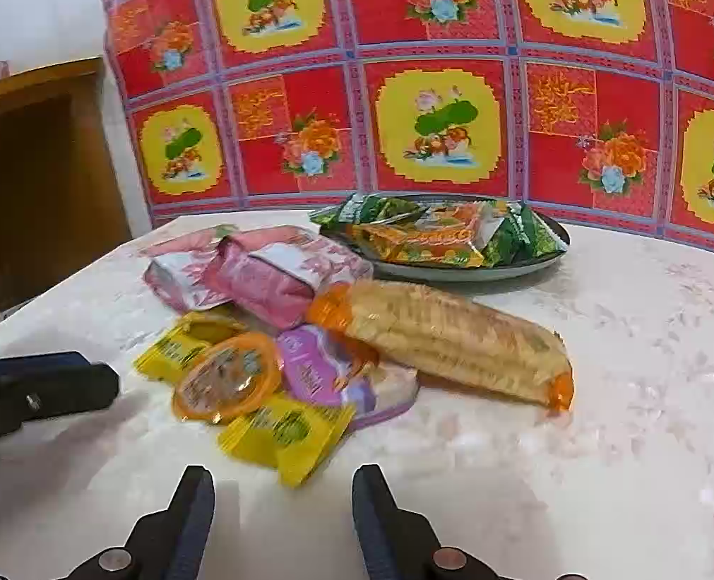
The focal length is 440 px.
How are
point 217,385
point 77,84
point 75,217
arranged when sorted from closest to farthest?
point 217,385
point 77,84
point 75,217

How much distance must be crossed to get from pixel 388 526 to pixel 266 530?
1.82 inches

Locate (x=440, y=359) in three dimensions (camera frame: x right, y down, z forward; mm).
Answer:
(29, 23, 147)

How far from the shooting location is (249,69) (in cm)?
39.8

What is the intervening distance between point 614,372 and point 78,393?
0.22 metres

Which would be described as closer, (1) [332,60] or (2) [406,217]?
(2) [406,217]

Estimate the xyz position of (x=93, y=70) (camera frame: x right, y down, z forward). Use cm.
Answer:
(-30.8, -29.4, 42.1)

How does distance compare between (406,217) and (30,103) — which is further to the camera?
(30,103)

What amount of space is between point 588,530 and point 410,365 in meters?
0.08

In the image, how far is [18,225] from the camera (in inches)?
21.44

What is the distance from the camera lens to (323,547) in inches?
4.11

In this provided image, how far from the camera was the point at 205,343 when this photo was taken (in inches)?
6.92

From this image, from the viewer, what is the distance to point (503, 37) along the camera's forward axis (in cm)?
31.9

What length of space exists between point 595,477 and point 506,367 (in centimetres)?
5.0

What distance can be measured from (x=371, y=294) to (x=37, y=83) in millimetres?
474

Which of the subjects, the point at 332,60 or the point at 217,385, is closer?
the point at 217,385

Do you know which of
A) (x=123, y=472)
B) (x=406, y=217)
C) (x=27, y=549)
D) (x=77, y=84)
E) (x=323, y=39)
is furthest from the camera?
(x=77, y=84)

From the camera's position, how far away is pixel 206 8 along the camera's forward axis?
14.69 inches

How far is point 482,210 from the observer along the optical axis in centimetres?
23.5

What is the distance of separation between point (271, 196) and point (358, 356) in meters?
0.34

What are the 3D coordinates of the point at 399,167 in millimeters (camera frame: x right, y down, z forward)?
(43, -118, 406)

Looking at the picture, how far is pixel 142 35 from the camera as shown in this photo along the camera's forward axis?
1.314ft

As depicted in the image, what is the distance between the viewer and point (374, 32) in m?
0.35
